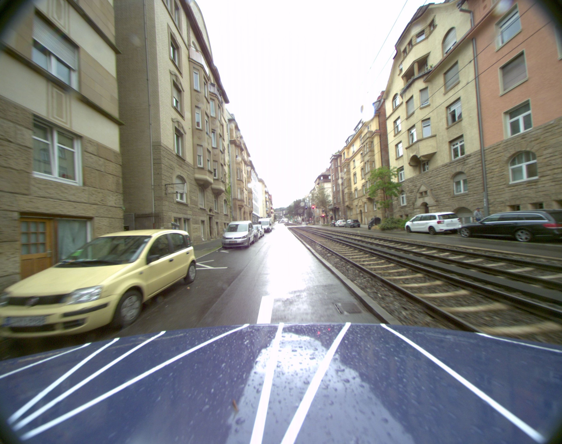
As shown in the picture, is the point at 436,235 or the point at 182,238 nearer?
the point at 182,238

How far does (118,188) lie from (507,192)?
2367 cm

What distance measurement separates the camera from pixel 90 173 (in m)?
7.21

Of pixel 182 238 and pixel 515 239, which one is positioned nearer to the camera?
pixel 182 238

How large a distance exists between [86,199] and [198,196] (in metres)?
9.68

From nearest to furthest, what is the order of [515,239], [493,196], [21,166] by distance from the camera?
[21,166] → [515,239] → [493,196]

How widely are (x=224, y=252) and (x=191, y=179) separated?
6960 millimetres

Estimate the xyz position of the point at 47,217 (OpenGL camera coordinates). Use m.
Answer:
(-6.88, 0.20, -5.79)

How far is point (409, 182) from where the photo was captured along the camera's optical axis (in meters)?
24.7

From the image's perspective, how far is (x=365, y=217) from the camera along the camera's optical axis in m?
37.9

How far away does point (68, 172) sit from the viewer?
6.94m

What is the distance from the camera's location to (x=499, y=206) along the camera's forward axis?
14612 mm

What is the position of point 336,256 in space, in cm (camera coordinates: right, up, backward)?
(238, -142, -869)

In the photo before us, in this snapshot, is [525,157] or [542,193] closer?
[542,193]

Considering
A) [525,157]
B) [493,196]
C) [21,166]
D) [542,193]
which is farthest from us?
[493,196]

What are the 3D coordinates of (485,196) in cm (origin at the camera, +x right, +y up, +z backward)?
(1596, 219, -1547)

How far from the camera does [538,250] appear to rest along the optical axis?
7839 millimetres

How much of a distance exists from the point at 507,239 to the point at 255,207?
4584 cm

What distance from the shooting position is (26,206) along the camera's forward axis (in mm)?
5330

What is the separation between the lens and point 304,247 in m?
12.8

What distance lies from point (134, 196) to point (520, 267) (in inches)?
656

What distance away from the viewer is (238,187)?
105ft

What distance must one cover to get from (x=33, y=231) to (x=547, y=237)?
18.9 m
